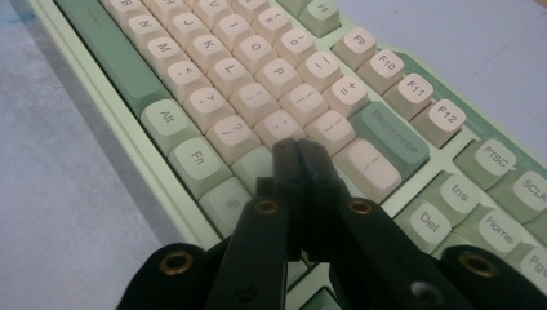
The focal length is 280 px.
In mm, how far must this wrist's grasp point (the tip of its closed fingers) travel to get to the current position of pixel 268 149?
16

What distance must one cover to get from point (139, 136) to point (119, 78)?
2.9 centimetres

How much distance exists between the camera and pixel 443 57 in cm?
21.2

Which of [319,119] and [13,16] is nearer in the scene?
[319,119]

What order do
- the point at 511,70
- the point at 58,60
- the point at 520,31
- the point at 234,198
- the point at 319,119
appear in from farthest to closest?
the point at 520,31
the point at 511,70
the point at 58,60
the point at 319,119
the point at 234,198

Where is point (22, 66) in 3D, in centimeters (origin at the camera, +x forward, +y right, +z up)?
(15.2, -13.7, 4.8)

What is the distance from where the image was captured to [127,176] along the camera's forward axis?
0.436 ft

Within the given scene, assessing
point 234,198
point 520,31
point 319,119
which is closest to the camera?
point 234,198

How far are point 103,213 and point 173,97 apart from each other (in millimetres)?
60

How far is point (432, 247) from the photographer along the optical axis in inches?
4.28

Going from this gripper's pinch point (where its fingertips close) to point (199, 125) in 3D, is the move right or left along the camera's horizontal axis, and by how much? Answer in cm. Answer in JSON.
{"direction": "left", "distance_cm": 4.1}

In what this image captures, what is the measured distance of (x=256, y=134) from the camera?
0.12 metres

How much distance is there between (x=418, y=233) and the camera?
0.358 ft

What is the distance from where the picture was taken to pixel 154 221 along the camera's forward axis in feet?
0.41

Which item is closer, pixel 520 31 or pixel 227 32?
pixel 227 32

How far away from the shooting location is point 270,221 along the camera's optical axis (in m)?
0.07

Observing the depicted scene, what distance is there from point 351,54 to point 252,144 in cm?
7.3

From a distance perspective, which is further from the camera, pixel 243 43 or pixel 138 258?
pixel 243 43

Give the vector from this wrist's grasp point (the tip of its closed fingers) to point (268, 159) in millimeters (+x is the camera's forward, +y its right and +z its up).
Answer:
(1, -10, 5)

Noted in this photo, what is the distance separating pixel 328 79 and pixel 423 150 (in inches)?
2.13

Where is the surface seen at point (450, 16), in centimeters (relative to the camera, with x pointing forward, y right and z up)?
(24.0, 15.4, 12.0)

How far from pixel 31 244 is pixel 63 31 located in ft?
0.34

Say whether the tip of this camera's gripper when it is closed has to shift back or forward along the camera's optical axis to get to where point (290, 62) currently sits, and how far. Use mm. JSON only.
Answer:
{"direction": "forward", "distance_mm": 29}

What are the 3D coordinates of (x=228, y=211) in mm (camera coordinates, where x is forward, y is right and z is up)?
(103, -16, -21)

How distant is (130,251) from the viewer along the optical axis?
0.12 m

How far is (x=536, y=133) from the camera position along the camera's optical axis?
190mm

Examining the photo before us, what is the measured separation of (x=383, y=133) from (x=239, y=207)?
71 millimetres
